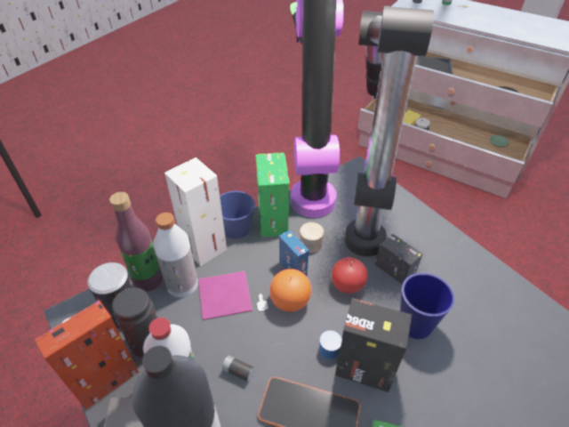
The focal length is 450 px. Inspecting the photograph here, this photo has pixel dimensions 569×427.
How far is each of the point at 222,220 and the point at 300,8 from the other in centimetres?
46.1

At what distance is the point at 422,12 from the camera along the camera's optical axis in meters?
0.66

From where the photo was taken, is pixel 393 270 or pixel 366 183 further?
pixel 393 270

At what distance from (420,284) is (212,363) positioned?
401 millimetres

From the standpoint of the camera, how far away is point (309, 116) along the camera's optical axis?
0.91 m

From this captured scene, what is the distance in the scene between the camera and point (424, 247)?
3.224 feet

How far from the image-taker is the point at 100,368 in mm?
702

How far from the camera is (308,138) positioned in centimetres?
93.1

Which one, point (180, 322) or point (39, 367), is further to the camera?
point (39, 367)

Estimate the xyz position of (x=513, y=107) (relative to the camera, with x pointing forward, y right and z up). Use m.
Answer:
(1.852, 0.949, 0.440)

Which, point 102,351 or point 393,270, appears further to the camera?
point 393,270

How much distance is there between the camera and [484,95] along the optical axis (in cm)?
188.7

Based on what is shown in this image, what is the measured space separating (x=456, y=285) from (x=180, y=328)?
55.9 centimetres

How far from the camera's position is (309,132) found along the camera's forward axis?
3.029 ft

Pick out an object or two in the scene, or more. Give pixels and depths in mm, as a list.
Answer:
- cylinder (312, 237): 944 mm
- cup (427, 301): 840 mm
- box (372, 344): 670 mm

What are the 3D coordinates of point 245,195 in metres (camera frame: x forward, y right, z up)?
(0.994, -0.086, 0.041)

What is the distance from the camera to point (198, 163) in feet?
2.78

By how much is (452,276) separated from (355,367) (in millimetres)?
326
